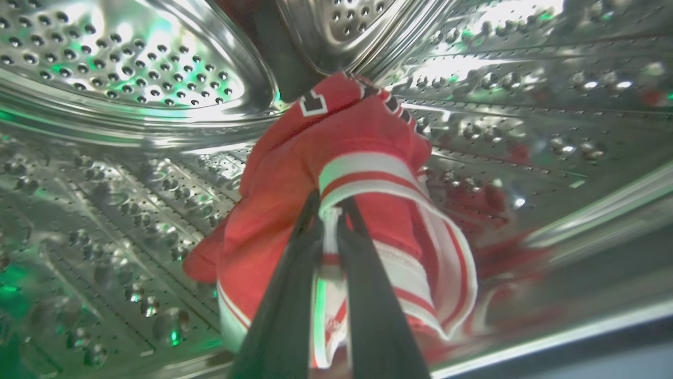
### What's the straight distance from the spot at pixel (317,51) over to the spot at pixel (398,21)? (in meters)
Roughly 0.099 meters.

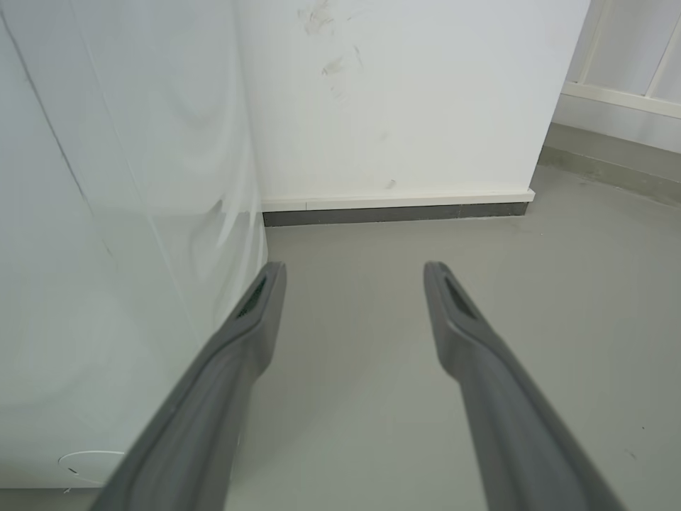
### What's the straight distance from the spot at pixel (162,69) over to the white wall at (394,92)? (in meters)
Roughly 0.557 meters.

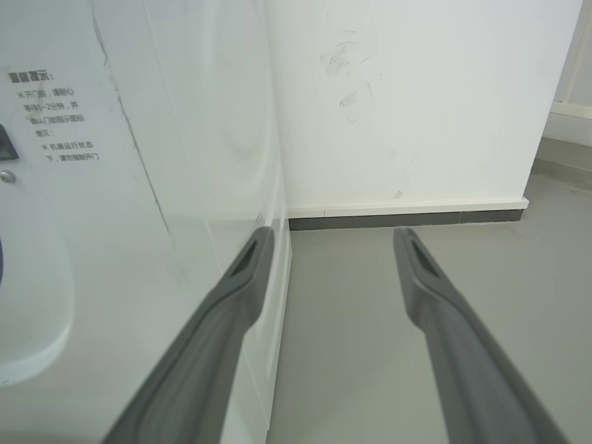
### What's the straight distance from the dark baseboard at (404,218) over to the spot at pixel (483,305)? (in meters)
Roughly 0.329 meters.

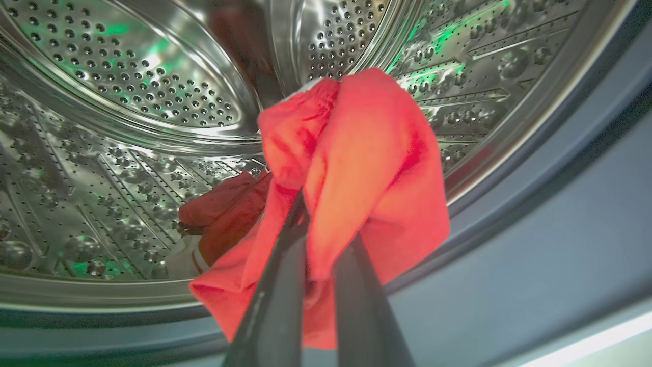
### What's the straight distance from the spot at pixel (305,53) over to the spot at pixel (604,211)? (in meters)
Roughly 0.376 meters.

